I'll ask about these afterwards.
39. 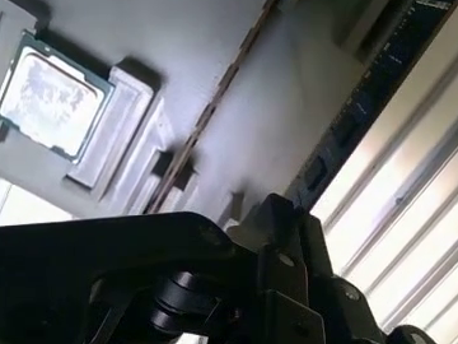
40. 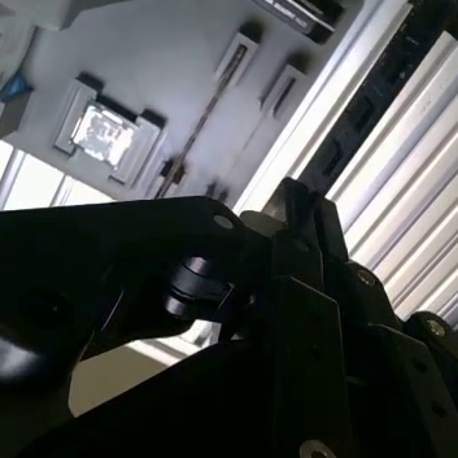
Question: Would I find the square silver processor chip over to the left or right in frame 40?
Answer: left

